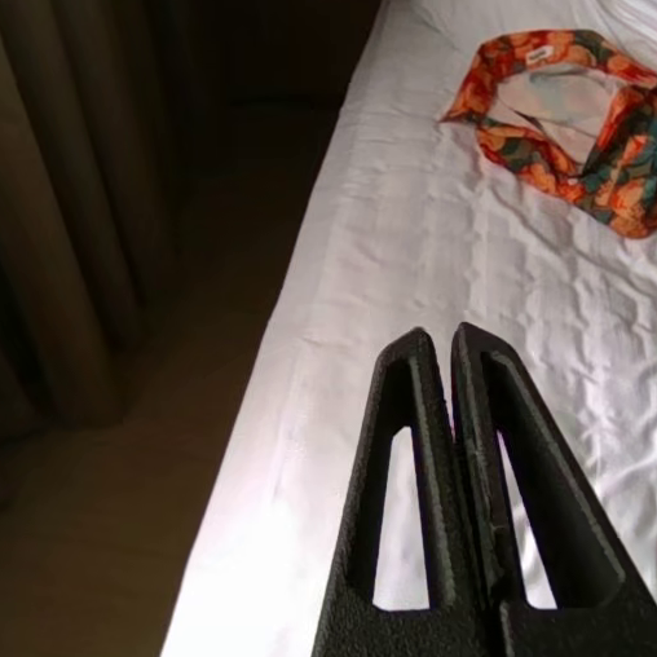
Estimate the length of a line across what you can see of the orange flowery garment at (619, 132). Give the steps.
True size: about 19.5 cm
Endpoints: (579, 206), (653, 71)
Size in the image = sqrt((653 - 579)^2 + (206 - 71)^2) = 154 px
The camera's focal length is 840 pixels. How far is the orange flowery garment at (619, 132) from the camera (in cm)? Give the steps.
Depth = focal length * true size / size in the image = 840 * 19.5 / 154 = 106.4 cm
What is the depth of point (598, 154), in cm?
105.3
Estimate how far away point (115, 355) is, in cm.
174.5
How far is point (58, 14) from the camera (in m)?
1.195
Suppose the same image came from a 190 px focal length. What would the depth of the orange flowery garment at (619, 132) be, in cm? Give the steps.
Depth = focal length * true size / size in the image = 190 * 19.5 / 154 = 24.1 cm
